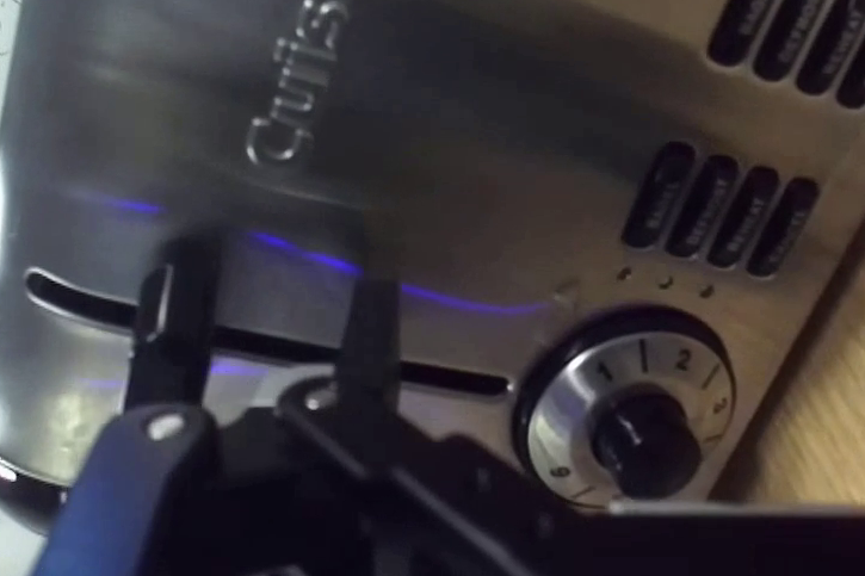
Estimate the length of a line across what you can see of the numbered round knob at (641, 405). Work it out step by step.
Physical size ≈ 4.8 cm
Endpoints: (517, 420), (734, 395)
Size in the image = √((734 - 517)² + (420 - 395)²) = 218 px
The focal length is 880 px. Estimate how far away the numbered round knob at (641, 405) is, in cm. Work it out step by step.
Depth = focal length · physical size / size in the image = 880 · 4.8 / 218 = 19.4 cm
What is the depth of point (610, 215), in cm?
16.7
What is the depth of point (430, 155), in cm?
15.3
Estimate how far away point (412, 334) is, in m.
0.17
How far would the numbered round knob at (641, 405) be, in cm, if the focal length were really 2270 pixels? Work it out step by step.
Depth = focal length · physical size / size in the image = 2270 · 4.8 / 218 = 50.0 cm
